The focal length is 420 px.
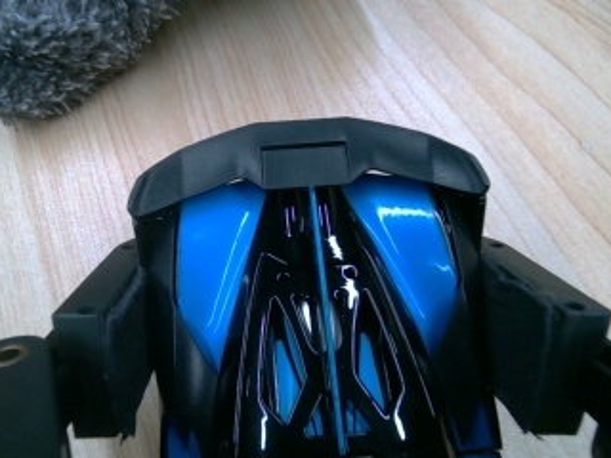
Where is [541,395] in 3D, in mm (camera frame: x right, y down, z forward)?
(36, 25, 66)

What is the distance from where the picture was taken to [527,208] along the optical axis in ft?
0.393

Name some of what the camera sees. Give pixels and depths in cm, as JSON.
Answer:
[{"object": "blue-and-black toy car", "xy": [310, 287], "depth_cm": 7.0}]

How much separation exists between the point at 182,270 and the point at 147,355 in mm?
18

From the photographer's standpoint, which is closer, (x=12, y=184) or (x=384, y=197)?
(x=384, y=197)

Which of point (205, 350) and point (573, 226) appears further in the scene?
point (573, 226)

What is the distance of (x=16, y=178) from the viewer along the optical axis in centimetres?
11.0

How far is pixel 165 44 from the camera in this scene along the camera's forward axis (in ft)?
0.414

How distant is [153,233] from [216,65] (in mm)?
74

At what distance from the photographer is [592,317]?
0.062m

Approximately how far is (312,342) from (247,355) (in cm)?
1.1

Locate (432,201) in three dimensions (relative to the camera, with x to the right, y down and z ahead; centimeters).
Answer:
(2.2, -0.5, 7.4)

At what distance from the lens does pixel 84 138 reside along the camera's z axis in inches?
4.52

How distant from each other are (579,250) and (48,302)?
0.141 meters

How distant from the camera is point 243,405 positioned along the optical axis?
66 mm

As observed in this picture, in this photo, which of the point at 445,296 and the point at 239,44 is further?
the point at 239,44

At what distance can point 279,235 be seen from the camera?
72mm

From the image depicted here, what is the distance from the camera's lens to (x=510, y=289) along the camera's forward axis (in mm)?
71
